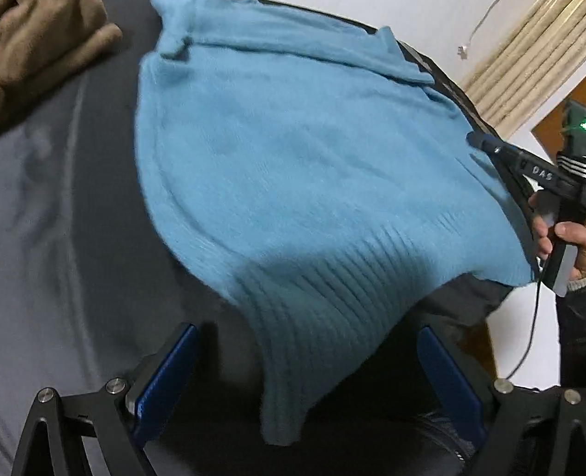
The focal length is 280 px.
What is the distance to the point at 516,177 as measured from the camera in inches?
16.96

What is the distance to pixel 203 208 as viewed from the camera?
0.478 feet

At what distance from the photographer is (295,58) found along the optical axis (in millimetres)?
286

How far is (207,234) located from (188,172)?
0.044 meters

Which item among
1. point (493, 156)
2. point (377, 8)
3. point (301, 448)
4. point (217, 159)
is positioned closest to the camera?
point (301, 448)

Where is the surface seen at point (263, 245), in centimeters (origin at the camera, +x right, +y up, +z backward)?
(-1.4, -0.4, -13.7)

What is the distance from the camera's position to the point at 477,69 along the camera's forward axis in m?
0.983

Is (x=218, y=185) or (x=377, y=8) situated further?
(x=377, y=8)

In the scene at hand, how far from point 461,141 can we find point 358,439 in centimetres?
40.2

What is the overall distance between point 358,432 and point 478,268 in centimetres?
16.0

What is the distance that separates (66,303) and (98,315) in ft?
0.066

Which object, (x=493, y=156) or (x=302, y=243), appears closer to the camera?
(x=302, y=243)

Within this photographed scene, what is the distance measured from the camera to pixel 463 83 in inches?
42.35

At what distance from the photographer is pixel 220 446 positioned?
102mm

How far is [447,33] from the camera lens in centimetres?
88.0

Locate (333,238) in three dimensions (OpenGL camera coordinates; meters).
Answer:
(0.021, 0.000, -0.145)

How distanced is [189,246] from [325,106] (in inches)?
7.66

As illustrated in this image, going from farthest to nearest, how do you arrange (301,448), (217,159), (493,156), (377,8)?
(377,8) > (493,156) > (217,159) > (301,448)

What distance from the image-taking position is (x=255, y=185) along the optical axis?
0.163 m

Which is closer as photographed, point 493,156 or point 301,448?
point 301,448

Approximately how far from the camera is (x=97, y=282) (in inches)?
4.61

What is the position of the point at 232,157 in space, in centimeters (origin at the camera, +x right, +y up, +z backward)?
(-3.8, 5.0, -17.0)

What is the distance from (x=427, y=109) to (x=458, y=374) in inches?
15.69
